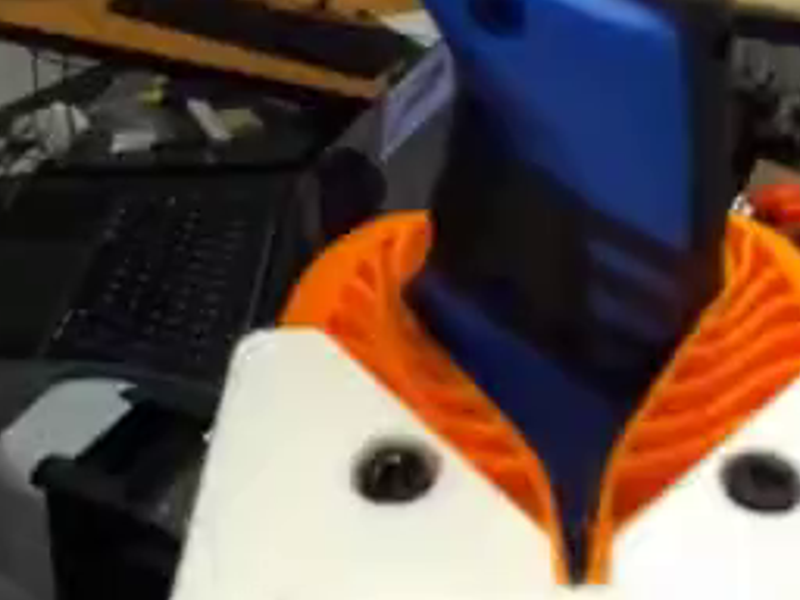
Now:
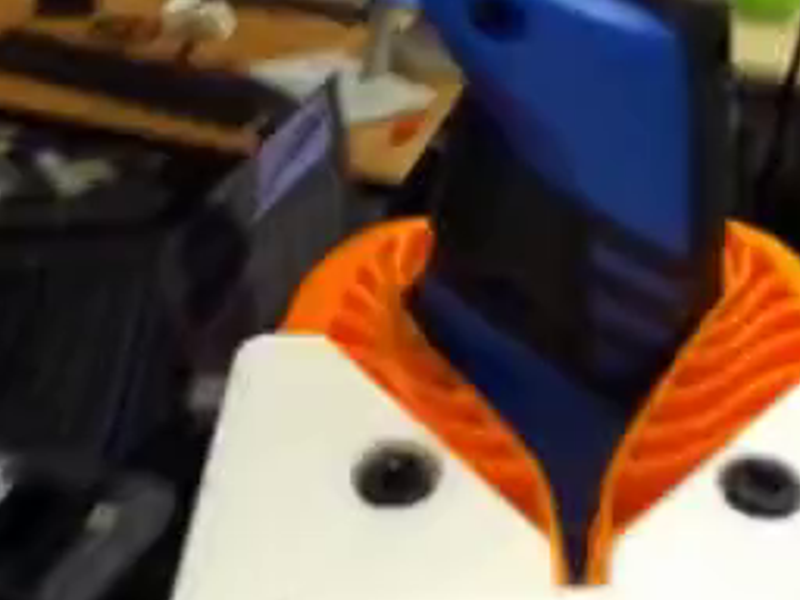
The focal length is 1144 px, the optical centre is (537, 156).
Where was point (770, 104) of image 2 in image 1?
out of view
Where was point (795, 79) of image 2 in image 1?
out of view
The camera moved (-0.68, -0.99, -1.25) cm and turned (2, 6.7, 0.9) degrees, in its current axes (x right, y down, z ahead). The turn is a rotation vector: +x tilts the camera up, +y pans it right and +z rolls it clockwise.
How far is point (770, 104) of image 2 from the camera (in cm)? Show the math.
In image 1: out of view, so can't triangulate
Estimated depth ≈ 225.6 cm
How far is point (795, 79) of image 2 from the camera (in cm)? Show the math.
In image 1: out of view, so can't triangulate
Estimated depth ≈ 215.1 cm
